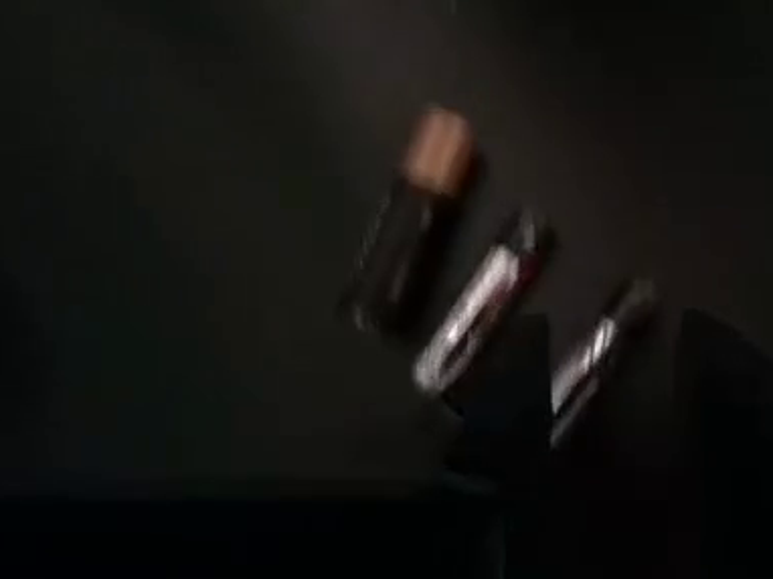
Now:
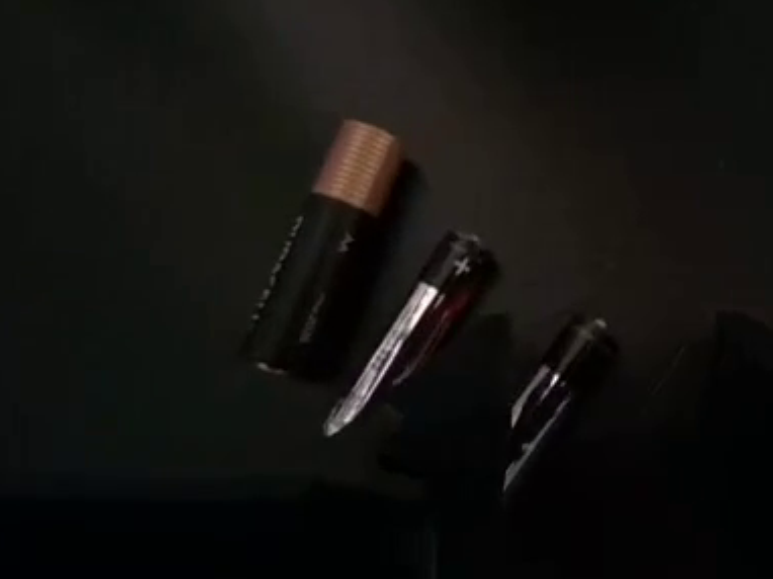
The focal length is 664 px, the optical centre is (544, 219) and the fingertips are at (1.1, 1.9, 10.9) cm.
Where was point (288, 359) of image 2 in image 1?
[379, 315]
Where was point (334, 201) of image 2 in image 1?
[417, 186]
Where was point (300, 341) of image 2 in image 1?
[389, 299]
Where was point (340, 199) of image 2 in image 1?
[422, 184]
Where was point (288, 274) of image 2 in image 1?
[379, 246]
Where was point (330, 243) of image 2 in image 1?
[413, 222]
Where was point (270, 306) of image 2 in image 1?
[364, 271]
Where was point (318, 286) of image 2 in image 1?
[402, 257]
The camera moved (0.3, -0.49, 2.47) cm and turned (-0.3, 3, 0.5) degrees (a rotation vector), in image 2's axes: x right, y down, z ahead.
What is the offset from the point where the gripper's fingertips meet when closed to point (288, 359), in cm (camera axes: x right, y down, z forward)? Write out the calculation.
Same point in image 1: (379, 315)
Lens distortion: small
Without the rotation = (379, 315) rotated by (0.3, -3, -0.5) degrees = (343, 314)
Parallax in x = 343 - 288 = 55 px
Pixels from centre = 343 - 544 = -201 px
Depth = (focal length * move right - pixels from centre * move ahead) / parallax = (664 * 0.3 - (-201) * 2.47) / 55 = (199.2 - (-496.47)) / 55 = 695.67 / 55 = 12.6 cm
Right of the camera = (x - centre x) * depth / focal length = (288 - 544) * 12.6 / 664 = -4.9 cm
Down from the camera = (y - centre y) * depth / focal length = (359 - 219) * 12.6 / 664 = 2.7 cm
Offset = (right, down, depth) - fingertips = (-4.9, 2.7, 12.6) - (1.1, 1.9, 10.9) = (-6.0, 0.8, 1.7) cm
If I closed now, would that point be between the fingertips? no
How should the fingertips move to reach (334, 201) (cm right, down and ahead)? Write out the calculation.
Same point in image 1: (417, 186)
Lens distortion: small
Without the rotation = (417, 186) rotated by (0.3, -3, -0.5) degrees = (380, 183)
Parallax in x = 380 - 334 = 46 px
Pixels from centre = 380 - 544 = -164 px
Depth = (focal length * move right - pixels from centre * move ahead) / parallax = (664 * 0.3 - (-164) * 2.47) / 46 = (199.2 - (-405.08)) / 46 = 604.28 / 46 = 13.1 cm
Right of the camera = (x - centre x) * depth / focal length = (334 - 544) * 13.1 / 664 = -4.1 cm
Down from the camera = (y - centre y) * depth / focal length = (201 - 219) * 13.1 / 664 = -0.4 cm
Offset = (right, down, depth) - fingertips = (-4.1, -0.4, 13.1) - (1.1, 1.9, 10.9) = (-5.2, -2.3, 2.2) cm
If I closed now, would that point be between the fingertips? no
